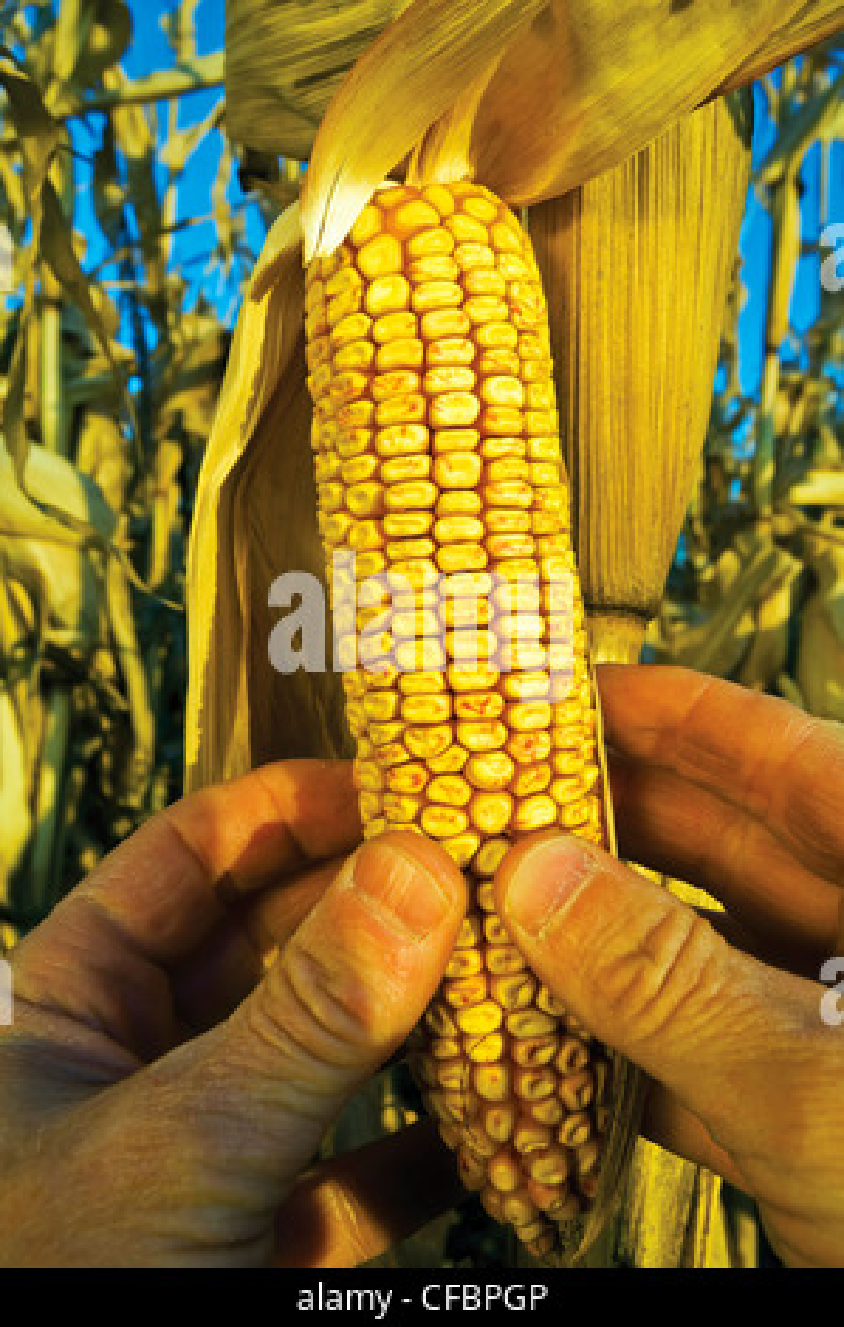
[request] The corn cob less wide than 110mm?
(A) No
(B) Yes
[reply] B
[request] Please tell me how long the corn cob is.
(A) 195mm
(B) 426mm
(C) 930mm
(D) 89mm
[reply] A
